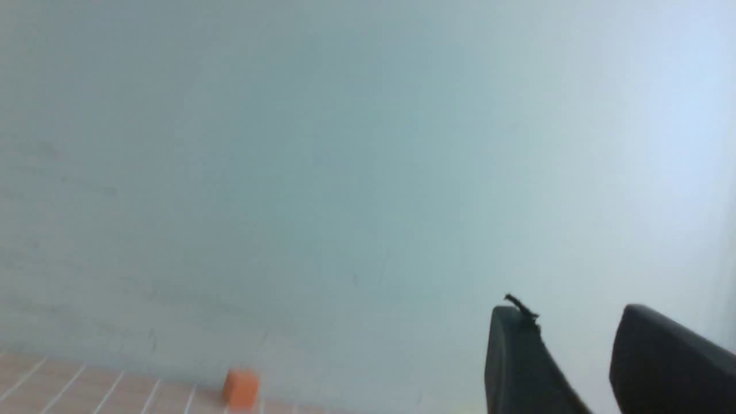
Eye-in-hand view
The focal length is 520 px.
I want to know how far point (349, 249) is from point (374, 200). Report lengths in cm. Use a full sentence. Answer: The actual distance between point (349, 249) and point (374, 200) is close to 8.0 cm.
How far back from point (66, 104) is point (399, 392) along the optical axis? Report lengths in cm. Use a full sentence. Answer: Depth-wise, point (399, 392) exceeds point (66, 104) by 17.9 cm.
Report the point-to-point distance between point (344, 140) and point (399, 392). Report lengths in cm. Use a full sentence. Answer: The distance from point (344, 140) to point (399, 392) is 40.6 cm.
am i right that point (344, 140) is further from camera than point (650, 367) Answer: yes
